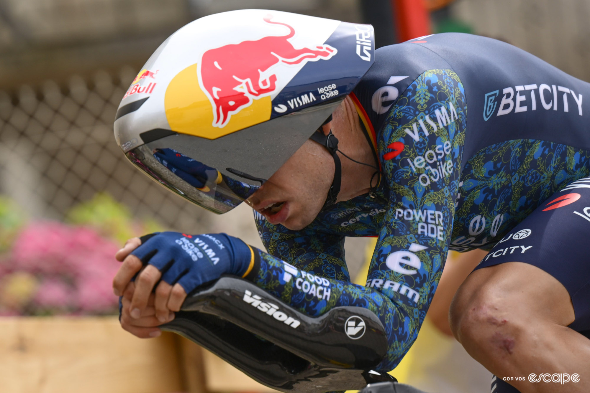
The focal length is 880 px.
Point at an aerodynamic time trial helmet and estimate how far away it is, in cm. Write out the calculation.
Pixel: (236, 99)
Opposite edges: (130, 159), (369, 25)
Size in pixels = √((369 − 130)² + (159 − 25)²) = 274 px
Actual size ≈ 36.4 cm
Depth = focal length × actual size ÷ size in pixels = 880 × 36.4 ÷ 274 = 116.9 cm
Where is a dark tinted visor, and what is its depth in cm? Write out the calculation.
Pixel: (224, 157)
Opposite edges: (150, 176), (339, 100)
Size in pixels = √((339 − 150)² + (176 − 100)²) = 204 px
Actual size ≈ 27.2 cm
Depth = focal length × actual size ÷ size in pixels = 880 × 27.2 ÷ 204 = 117.3 cm
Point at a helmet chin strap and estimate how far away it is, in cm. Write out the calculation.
Pixel: (337, 170)
Opposite edges: (327, 118), (335, 203)
Size in pixels = √((335 − 327)² + (203 − 118)²) = 85 px
Actual size ≈ 12.1 cm
Depth = focal length × actual size ÷ size in pixels = 880 × 12.1 ÷ 85 = 125.3 cm
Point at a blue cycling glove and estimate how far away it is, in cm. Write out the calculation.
Pixel: (196, 257)
Opposite edges: (131, 253), (256, 259)
Size in pixels = √((256 − 131)² + (259 − 253)²) = 125 px
Actual size ≈ 14.3 cm
Depth = focal length × actual size ÷ size in pixels = 880 × 14.3 ÷ 125 = 100.7 cm
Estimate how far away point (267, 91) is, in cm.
115.8
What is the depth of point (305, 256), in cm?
141.1
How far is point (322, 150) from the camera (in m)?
1.245
